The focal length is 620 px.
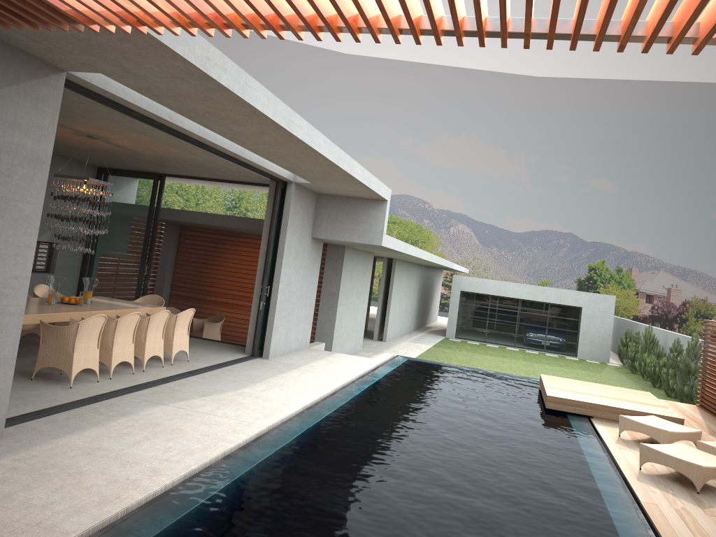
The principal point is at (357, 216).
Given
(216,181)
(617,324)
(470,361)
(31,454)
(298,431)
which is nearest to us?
(31,454)

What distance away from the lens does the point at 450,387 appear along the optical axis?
35.7 ft

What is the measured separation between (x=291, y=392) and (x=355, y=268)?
8025 mm

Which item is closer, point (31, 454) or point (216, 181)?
point (31, 454)

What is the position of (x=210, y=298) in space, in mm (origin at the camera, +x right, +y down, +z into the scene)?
(-3921, 2192, 16460)

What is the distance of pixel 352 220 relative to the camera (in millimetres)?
12569

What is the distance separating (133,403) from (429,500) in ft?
11.9

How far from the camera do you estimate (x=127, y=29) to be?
371 cm

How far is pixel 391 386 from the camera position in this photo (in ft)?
33.4

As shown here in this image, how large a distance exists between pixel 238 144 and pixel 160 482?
456 cm

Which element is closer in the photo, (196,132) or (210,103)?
(210,103)

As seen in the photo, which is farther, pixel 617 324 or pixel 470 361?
pixel 617 324

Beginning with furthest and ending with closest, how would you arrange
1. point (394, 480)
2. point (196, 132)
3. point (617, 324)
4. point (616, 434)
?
point (617, 324), point (616, 434), point (196, 132), point (394, 480)

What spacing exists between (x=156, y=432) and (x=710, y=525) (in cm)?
519

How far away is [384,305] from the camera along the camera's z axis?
2267 cm

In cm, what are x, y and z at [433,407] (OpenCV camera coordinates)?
(109, 277, 893)

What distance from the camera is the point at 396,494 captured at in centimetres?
527

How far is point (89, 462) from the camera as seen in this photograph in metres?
5.04

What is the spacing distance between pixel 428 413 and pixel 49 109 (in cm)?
604

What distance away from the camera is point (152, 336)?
8830mm

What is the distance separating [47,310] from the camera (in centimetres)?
800

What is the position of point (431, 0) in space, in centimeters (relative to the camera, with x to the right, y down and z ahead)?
(34, -98, 281)

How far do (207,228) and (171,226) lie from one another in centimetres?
114
